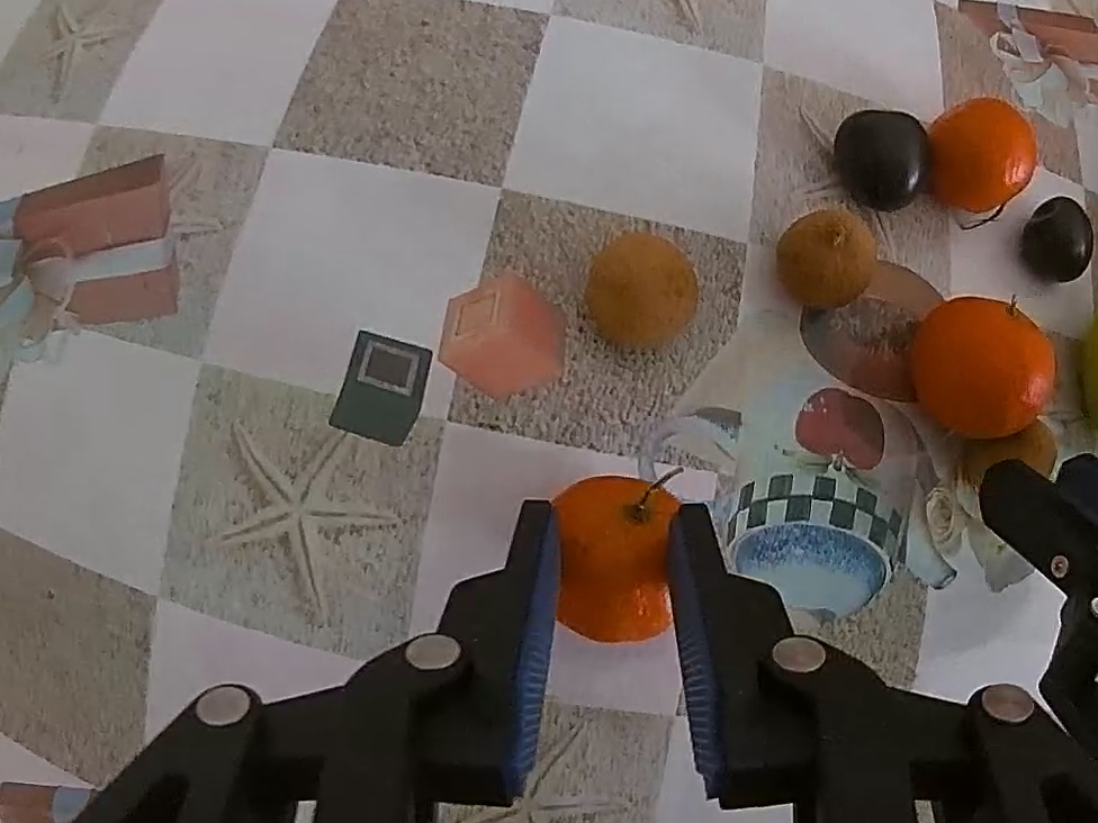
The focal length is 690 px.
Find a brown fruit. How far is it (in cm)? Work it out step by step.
Pixel: (828, 251)
Opposite edges: (826, 208), (826, 308)
Span in the image = 308 - 208 = 100 px
True span: about 2.5 cm
Distance = focal length * true span / span in the image = 690 * 2.5 / 100 = 17.2 cm
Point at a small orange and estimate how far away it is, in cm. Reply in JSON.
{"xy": [609, 519], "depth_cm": 12.6}
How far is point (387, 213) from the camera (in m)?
0.169
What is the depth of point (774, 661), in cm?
7.6
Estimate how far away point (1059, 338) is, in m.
0.190
